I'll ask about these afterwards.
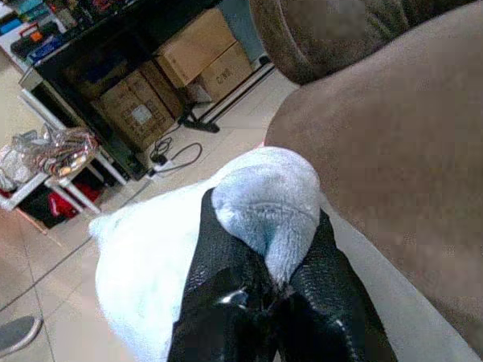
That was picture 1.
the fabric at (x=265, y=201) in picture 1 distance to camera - 66mm.
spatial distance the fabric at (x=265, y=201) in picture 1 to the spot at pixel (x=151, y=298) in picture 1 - 63mm.
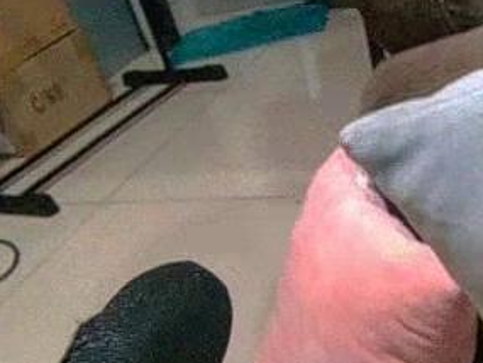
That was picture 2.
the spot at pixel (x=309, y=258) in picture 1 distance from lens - 63mm.
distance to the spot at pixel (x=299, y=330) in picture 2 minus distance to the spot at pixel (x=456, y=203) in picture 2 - 334mm.
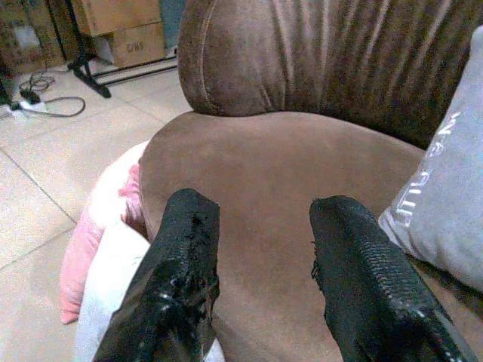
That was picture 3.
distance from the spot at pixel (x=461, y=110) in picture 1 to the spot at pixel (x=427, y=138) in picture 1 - 40mm.
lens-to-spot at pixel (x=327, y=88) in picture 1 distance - 503mm.
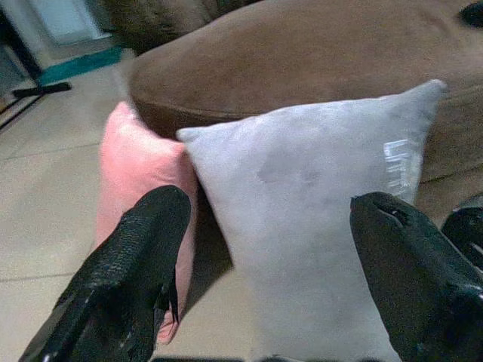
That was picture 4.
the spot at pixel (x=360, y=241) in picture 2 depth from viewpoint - 524mm.
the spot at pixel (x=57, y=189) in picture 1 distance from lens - 1715mm.
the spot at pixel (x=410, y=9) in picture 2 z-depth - 652mm.
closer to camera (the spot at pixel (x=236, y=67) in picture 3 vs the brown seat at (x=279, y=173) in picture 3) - The brown seat at (x=279, y=173) in picture 3.
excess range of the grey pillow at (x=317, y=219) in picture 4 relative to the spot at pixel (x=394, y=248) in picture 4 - 244mm.
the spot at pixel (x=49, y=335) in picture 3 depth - 676mm.
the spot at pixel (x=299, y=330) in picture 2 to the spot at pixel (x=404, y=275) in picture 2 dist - 138mm.
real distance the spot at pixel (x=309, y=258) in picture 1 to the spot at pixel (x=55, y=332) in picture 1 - 1308mm.
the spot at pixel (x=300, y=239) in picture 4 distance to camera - 334mm.
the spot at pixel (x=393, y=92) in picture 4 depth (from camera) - 353mm.
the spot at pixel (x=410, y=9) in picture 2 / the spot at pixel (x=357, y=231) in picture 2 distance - 243mm.
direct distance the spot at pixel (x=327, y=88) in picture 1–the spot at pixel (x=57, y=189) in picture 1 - 1657mm.
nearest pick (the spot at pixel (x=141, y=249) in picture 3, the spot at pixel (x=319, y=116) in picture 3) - The spot at pixel (x=141, y=249) in picture 3.
